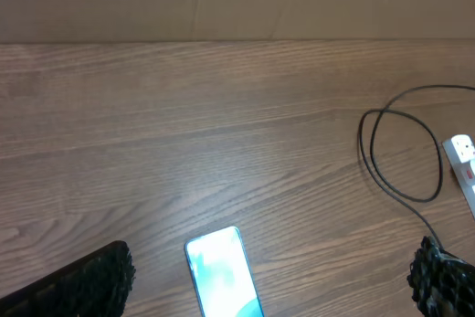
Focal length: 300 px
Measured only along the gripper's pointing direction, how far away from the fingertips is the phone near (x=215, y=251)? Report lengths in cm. 23.7
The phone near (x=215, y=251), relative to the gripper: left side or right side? left
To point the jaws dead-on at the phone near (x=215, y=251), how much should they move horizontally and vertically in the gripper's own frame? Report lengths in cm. 8.6 to the left and 23.0 down
